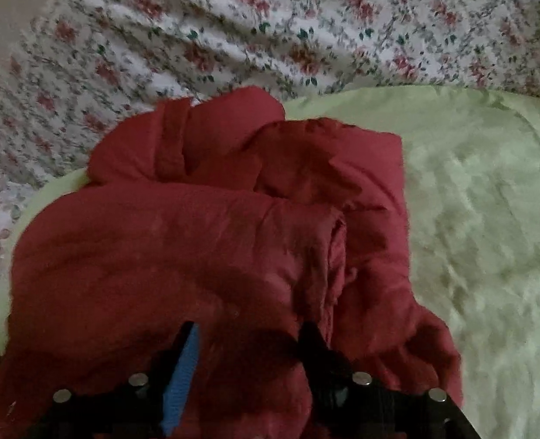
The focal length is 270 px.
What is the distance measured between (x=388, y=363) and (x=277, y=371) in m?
0.06

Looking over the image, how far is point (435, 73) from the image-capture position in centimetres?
30.3

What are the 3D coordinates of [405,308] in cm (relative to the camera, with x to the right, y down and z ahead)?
(7.6, 4.6, 12.8)

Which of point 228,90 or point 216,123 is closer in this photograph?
point 216,123

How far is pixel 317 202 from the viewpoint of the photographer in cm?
16.2

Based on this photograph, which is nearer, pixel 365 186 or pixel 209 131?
pixel 365 186

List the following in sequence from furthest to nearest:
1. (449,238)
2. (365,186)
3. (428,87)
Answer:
(428,87), (449,238), (365,186)

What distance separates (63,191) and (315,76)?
0.47 m

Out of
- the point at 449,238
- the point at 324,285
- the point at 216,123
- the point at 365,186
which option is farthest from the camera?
the point at 216,123

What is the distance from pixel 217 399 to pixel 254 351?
38 millimetres

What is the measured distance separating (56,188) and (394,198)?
0.57m

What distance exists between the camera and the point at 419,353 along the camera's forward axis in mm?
117

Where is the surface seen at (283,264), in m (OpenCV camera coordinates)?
(0.007, 0.023, 0.133)

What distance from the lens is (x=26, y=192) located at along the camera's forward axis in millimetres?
454

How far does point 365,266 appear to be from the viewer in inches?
5.85

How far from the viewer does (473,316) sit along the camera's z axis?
0.14m

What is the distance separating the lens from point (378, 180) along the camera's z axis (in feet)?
0.54

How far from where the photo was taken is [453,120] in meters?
0.27

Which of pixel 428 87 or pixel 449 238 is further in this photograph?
pixel 428 87

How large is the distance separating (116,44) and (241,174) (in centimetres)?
32.0

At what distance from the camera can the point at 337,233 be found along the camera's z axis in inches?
5.52

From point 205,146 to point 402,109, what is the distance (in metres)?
0.25

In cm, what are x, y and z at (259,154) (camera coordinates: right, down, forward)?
(-0.7, -4.7, 18.8)
